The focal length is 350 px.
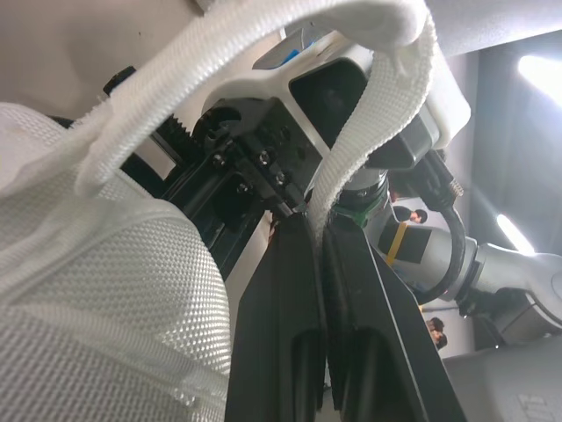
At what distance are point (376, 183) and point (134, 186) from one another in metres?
0.203

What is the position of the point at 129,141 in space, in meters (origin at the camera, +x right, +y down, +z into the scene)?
(-0.028, -0.013, 0.063)

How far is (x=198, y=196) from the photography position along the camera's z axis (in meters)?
0.122

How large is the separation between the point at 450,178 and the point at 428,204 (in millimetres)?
13

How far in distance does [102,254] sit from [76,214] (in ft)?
0.034

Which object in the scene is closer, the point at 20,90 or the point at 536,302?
the point at 20,90

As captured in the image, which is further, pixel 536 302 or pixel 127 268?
pixel 536 302

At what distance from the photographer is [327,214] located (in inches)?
3.14

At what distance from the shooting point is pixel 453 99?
0.106 m

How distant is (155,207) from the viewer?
0.288 feet

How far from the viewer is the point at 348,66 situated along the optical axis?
0.108 metres

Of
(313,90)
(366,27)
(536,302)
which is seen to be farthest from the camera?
(536,302)

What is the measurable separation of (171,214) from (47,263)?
31 mm

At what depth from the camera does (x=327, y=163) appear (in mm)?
81

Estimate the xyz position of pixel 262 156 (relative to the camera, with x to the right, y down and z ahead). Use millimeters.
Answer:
(-7, -20, 126)

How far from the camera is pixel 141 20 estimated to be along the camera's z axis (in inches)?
7.51

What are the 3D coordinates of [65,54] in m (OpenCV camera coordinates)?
(-0.087, -0.062, 0.135)

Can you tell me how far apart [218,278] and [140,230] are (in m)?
0.026

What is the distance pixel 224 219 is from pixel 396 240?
237 mm

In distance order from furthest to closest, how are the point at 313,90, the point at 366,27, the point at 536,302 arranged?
1. the point at 536,302
2. the point at 313,90
3. the point at 366,27

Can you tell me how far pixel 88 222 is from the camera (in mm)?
74

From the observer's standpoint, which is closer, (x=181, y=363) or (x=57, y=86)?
(x=181, y=363)

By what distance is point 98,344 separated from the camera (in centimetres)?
7.0
